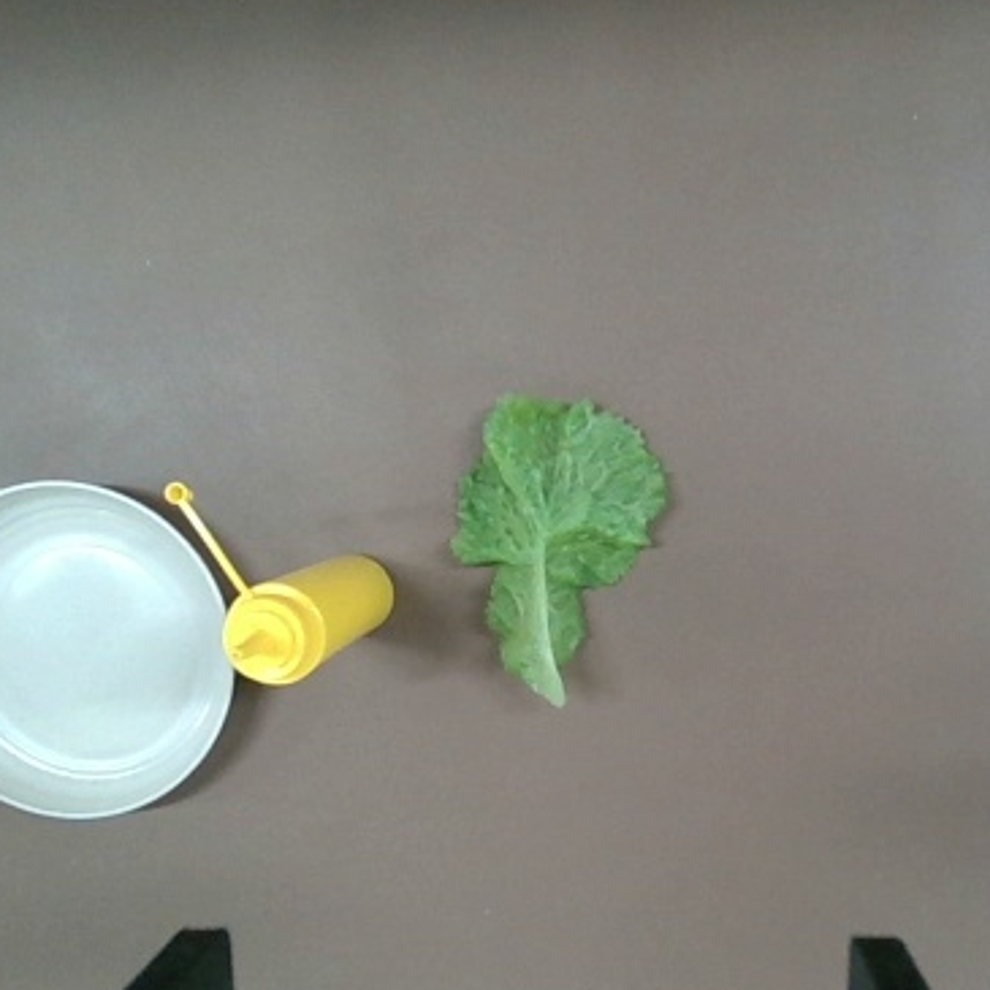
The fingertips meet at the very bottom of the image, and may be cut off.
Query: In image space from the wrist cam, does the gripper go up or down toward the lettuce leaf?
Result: up
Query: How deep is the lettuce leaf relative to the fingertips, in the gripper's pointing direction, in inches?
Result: 17.2 in
